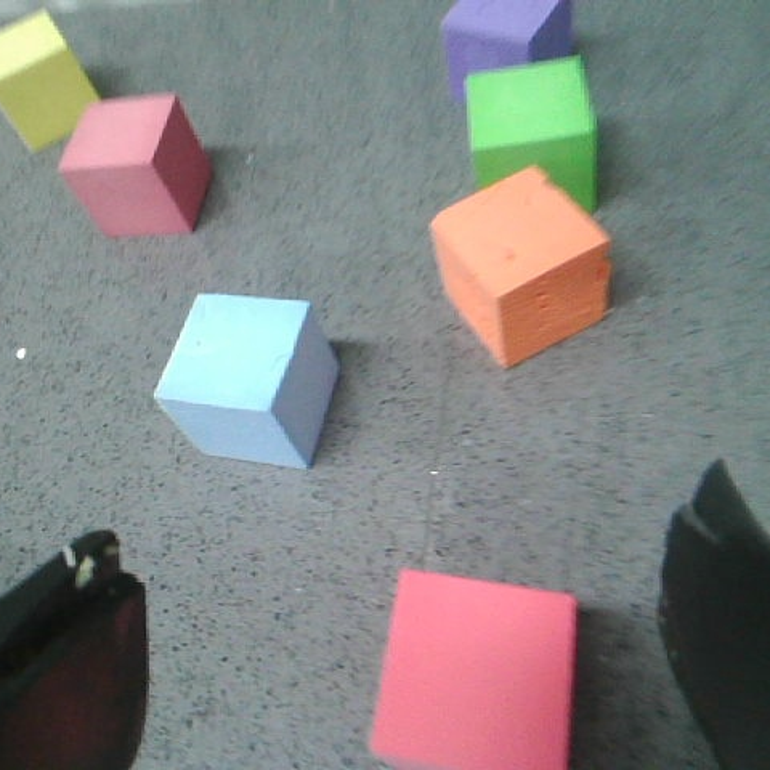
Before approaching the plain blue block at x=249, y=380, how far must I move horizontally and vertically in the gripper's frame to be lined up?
Move the gripper 2.5 in to the left and 2.3 in down.

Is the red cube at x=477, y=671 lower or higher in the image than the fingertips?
The red cube at x=477, y=671 is lower in the image.

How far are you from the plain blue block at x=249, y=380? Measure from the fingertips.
It's 9.7 in.

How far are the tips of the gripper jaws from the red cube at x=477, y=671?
About 6.6 in.

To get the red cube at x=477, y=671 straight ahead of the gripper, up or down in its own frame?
In the gripper's frame, the vertical direction toward the red cube at x=477, y=671 is down.

